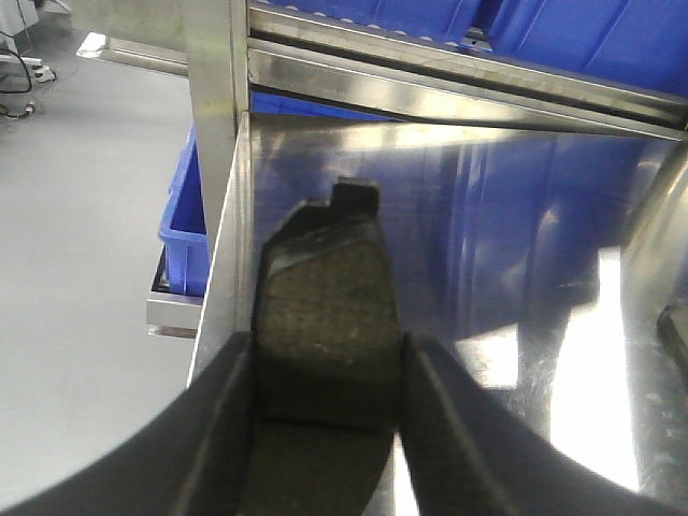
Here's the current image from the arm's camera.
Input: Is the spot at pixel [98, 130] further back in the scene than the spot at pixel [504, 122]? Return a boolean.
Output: True
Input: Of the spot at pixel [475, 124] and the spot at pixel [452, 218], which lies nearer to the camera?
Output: The spot at pixel [452, 218]
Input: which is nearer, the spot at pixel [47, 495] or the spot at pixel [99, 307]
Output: The spot at pixel [47, 495]
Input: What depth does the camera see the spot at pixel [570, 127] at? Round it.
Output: 0.66m
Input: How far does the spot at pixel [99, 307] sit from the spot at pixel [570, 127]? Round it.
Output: 1.16m
